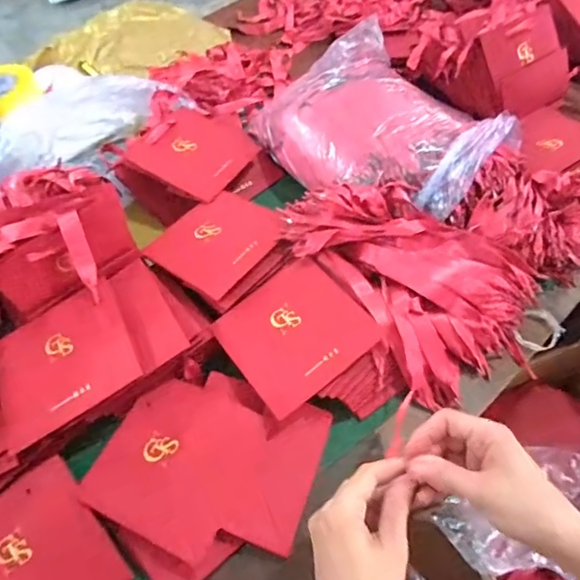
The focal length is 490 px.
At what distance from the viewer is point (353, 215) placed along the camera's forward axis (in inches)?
21.97

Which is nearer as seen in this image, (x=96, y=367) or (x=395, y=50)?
(x=96, y=367)

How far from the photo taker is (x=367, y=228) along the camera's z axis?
554 mm

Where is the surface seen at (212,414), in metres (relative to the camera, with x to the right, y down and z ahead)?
(-0.079, 0.126, 0.507)

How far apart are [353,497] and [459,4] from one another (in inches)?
37.85

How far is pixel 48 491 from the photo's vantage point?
1.583ft

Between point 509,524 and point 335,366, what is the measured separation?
20.4 centimetres

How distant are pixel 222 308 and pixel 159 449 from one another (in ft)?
0.510

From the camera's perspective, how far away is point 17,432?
0.479 metres

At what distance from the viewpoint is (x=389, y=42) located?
3.002 feet

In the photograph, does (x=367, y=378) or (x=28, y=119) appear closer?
(x=367, y=378)

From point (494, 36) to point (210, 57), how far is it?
48.9 cm

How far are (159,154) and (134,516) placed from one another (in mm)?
447

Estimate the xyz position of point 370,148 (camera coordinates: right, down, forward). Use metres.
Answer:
(0.100, -0.177, 0.603)

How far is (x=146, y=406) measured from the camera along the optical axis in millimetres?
516

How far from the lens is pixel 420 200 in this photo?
1.907 ft

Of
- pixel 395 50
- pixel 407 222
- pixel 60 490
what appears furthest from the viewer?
pixel 395 50

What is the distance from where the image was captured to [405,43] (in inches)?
35.29

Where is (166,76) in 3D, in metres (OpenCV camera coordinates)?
(-0.211, -0.367, 0.837)

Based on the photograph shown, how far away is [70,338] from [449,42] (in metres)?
0.698

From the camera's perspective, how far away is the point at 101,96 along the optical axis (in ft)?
2.272

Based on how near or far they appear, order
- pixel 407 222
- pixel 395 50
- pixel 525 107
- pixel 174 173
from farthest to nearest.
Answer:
pixel 395 50 > pixel 525 107 > pixel 174 173 > pixel 407 222

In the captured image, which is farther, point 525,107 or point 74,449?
point 525,107
